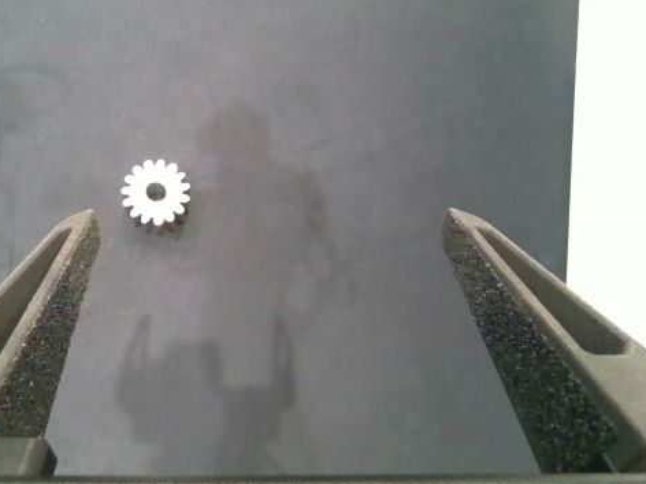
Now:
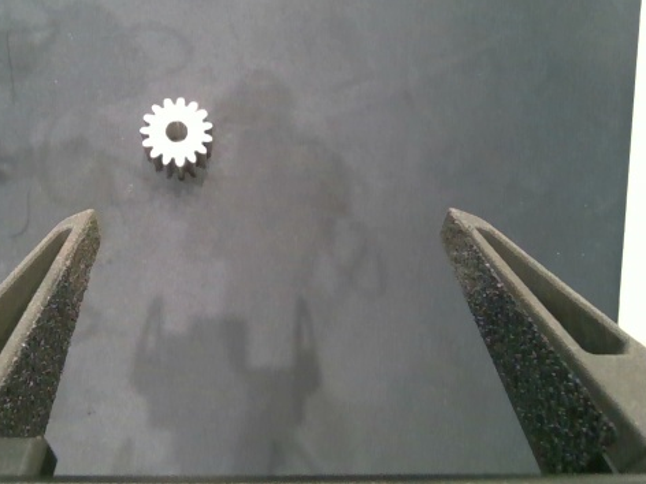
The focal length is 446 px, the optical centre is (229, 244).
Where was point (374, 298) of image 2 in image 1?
[340, 349]
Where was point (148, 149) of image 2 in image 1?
[128, 209]
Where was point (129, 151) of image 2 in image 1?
[110, 207]
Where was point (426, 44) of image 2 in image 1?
[388, 111]
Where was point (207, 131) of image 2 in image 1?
[185, 192]
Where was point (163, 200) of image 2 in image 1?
[142, 254]
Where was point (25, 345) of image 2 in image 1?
on the gripper
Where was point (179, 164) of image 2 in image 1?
[158, 223]
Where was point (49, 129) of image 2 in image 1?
[34, 184]
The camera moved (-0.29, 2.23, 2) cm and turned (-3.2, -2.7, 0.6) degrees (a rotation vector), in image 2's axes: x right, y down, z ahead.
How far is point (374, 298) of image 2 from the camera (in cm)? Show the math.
Same point in image 1: (340, 349)
Lens distortion: small
Without the rotation = (340, 349) rotated by (3.2, 2.7, -0.6) degrees = (362, 323)
Shift in y = 323 - 298 = 25 px
Pixels from centre = 323 - 244 = 79 px
Depth = (focal length · move down - pixels from centre · move ahead) / shift = (446 · 2.23 - 79 · 2) / 25 = (994.58 - 158) / 25 = 836.58 / 25 = 33.5 cm
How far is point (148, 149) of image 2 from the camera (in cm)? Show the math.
Same point in image 1: (128, 209)
Lens distortion: small
Without the rotation = (128, 209) rotated by (3.2, 2.7, -0.6) degrees = (149, 185)
Shift in y = 185 - 149 = 36 px
Pixels from centre = 185 - 244 = -59 px
Depth = (focal length · move down - pixels from centre · move ahead) / shift = (446 · 2.23 - (-59) · 2) / 36 = (994.58 - (-118)) / 36 = 1112.58 / 36 = 30.9 cm
